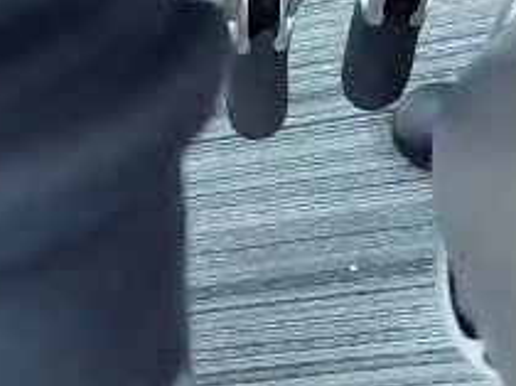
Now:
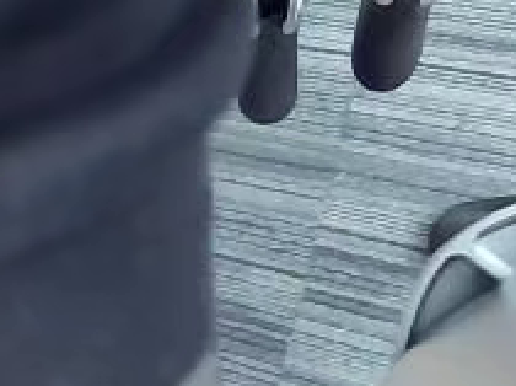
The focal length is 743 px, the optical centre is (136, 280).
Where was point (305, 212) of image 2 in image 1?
hidden
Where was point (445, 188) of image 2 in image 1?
hidden
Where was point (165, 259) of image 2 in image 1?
on the gripper
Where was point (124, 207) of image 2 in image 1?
on the gripper
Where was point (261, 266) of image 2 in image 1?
out of view
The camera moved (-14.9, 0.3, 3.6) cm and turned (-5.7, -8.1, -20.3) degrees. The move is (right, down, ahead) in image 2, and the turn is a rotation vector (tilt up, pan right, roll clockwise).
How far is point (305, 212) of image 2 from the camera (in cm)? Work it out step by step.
In image 1: hidden, so can't triangulate
Depth by eye ≈ 59.7 cm
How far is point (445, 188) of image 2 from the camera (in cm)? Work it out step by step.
In image 1: hidden, so can't triangulate
Depth by eye ≈ 56.2 cm
